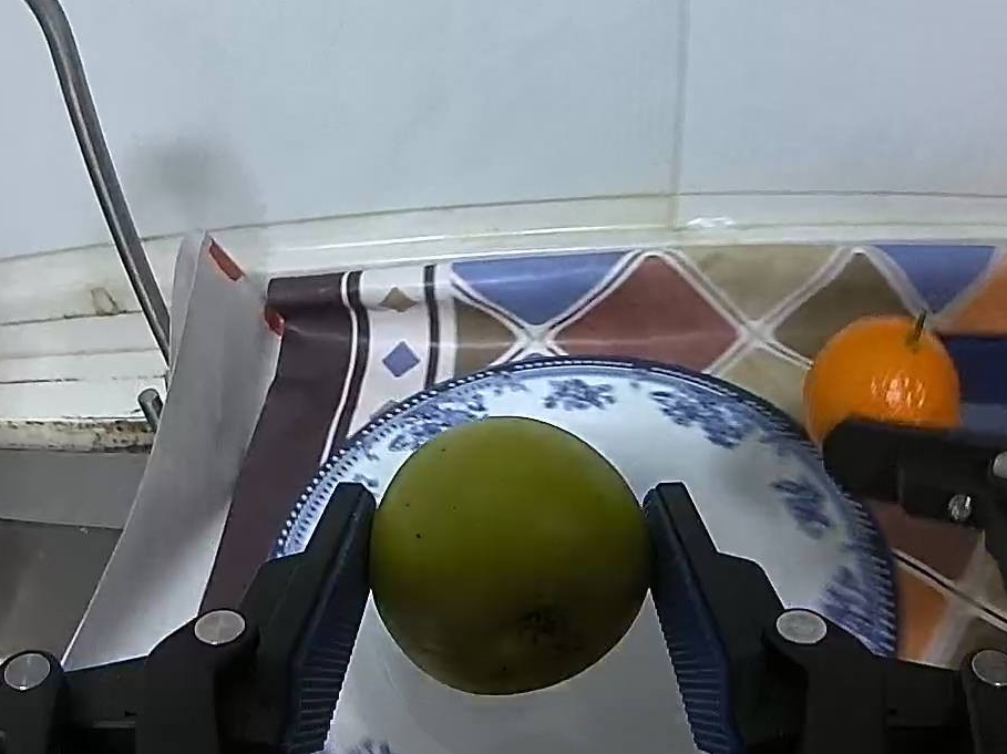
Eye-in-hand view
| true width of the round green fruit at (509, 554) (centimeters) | 4.5 |
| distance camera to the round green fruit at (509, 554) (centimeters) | 9.4 |
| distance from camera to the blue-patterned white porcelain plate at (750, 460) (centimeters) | 25.3 |
